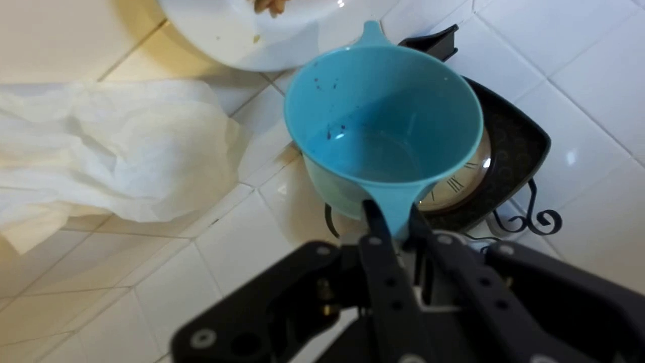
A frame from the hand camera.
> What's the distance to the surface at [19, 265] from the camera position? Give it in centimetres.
~34.5 cm.
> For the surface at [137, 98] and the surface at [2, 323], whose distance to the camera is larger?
The surface at [2, 323].
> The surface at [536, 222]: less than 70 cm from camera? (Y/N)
Y.
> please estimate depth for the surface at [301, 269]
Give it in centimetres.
~10.9 cm.
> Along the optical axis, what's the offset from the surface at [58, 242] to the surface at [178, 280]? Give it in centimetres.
~13.8 cm.
